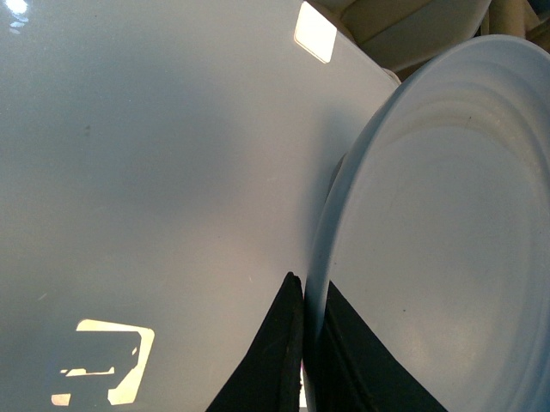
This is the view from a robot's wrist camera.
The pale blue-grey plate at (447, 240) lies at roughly 0.145 metres from the camera.
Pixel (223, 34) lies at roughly 0.465 metres from the camera.
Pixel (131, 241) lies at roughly 0.362 metres from the camera.
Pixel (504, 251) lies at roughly 0.167 metres from the camera.
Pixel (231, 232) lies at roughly 0.434 metres from the camera.
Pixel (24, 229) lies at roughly 0.308 metres from the camera.
